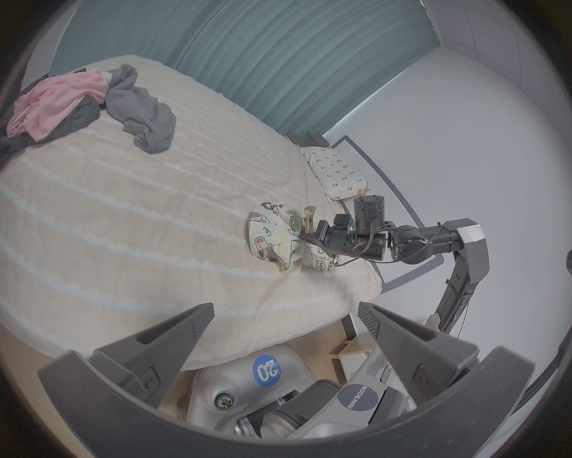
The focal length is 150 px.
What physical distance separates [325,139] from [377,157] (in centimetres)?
73.3

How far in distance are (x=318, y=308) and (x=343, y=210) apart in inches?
40.11

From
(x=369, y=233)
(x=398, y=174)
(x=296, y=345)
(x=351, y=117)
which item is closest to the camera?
(x=369, y=233)

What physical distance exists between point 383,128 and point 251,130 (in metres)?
1.252

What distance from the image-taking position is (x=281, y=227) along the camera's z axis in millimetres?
358

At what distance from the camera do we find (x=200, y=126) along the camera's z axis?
1.543 feet

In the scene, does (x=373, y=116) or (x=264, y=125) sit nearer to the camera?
(x=264, y=125)

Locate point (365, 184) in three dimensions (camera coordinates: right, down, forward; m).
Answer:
(0.670, -0.372, 1.161)

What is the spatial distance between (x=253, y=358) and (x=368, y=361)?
1.021 ft

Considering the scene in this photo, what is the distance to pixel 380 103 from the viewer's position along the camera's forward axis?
3.942ft

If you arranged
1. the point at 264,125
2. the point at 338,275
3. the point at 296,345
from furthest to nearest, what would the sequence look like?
the point at 264,125 > the point at 296,345 > the point at 338,275

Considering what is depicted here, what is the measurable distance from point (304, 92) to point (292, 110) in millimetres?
226

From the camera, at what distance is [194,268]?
0.234 meters

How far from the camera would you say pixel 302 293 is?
0.384 meters

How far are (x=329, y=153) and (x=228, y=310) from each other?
59.30 inches

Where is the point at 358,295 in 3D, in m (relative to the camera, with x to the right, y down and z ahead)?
(0.334, 0.298, 0.622)

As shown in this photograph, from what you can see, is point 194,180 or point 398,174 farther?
point 398,174

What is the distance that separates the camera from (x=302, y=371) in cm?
41.1

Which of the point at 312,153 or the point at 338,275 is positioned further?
the point at 312,153

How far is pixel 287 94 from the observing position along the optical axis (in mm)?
1214

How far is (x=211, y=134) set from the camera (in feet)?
1.619

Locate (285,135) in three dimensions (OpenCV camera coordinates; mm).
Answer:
(14, -1118, 1679)

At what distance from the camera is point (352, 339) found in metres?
1.002
